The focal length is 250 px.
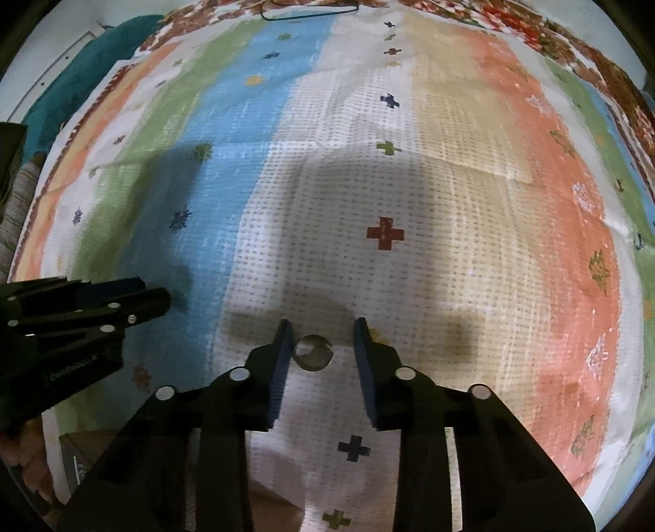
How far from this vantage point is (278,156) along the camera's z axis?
6.15 inches

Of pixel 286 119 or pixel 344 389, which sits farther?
pixel 286 119

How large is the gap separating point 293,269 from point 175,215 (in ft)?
0.336

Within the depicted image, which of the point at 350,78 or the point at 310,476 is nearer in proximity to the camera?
the point at 310,476

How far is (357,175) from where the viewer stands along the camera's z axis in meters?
0.144

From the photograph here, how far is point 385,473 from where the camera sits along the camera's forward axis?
0.310 ft

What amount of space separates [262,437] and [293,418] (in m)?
0.023

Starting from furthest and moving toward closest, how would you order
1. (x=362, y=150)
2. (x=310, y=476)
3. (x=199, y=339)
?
(x=362, y=150)
(x=199, y=339)
(x=310, y=476)

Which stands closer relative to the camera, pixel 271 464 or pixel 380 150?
pixel 271 464

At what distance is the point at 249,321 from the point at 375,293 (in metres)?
0.067

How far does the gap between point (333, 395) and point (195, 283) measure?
102 millimetres

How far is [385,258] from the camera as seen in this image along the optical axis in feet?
0.421

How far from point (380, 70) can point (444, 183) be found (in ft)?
0.459

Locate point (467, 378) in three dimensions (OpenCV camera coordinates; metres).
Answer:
(0.072, 0.057, 0.106)

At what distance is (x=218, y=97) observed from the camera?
0.197m

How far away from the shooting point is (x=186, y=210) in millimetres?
156

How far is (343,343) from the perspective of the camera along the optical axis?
11.9 centimetres

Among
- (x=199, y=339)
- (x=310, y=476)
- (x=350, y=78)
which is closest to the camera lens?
(x=310, y=476)

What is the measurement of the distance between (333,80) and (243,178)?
0.402 ft

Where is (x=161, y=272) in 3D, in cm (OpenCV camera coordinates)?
(-11.2, 0.3, 14.5)

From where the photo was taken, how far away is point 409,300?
121 millimetres

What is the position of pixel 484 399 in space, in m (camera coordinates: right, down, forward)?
(0.050, 0.042, 0.061)

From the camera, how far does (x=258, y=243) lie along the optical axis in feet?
0.458
